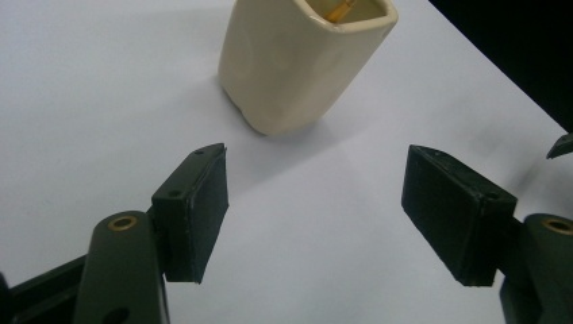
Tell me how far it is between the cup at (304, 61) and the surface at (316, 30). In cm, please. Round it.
2 centimeters

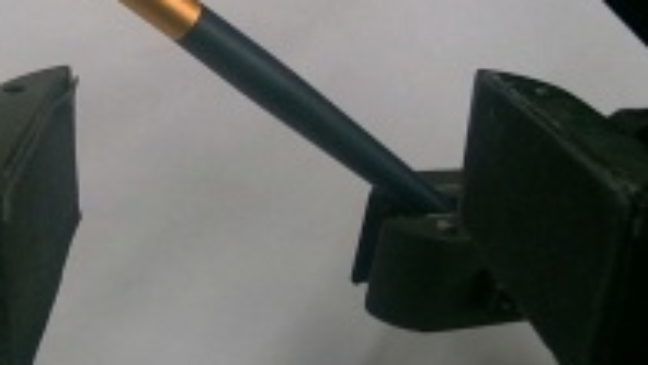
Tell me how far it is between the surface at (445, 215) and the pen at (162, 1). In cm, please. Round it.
7 centimeters

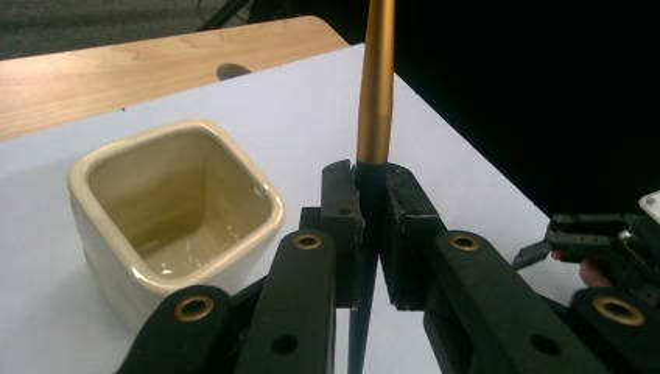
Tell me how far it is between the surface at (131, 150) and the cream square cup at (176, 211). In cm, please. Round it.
9 centimeters

